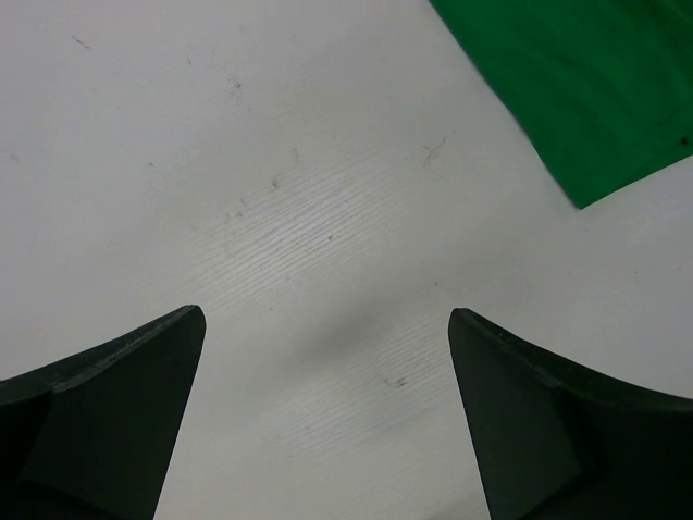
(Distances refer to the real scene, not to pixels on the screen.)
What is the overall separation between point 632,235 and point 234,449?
370 mm

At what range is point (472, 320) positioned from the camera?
4.97 inches

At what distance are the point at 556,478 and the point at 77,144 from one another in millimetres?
396

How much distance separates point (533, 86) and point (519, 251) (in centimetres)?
13.4

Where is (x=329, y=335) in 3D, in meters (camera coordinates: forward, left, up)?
(0.344, 0.014, -0.061)

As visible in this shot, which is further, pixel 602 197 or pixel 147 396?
pixel 602 197

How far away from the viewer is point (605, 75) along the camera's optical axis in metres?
0.345

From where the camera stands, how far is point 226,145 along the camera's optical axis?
34.5cm

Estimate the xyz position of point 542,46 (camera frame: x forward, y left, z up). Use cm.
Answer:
(34.4, -15.8, 17.2)

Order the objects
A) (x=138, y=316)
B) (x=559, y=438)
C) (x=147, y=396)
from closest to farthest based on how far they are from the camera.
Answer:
(x=559, y=438)
(x=147, y=396)
(x=138, y=316)

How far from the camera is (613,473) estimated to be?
0.201 feet

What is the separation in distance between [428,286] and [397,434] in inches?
4.84

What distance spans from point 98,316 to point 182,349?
26.1cm

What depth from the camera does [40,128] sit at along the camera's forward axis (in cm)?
34.4

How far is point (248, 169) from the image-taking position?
13.59 inches

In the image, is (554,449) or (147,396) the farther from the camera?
(147,396)

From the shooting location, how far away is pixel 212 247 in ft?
1.128

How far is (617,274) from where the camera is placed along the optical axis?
34.7cm

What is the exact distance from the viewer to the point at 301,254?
1.131ft

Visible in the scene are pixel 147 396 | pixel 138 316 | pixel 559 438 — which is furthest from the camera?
pixel 138 316

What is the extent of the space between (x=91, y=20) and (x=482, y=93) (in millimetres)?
326

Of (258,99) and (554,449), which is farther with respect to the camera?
(258,99)

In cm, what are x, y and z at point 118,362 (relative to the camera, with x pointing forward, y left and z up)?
(9.4, 5.1, -2.3)
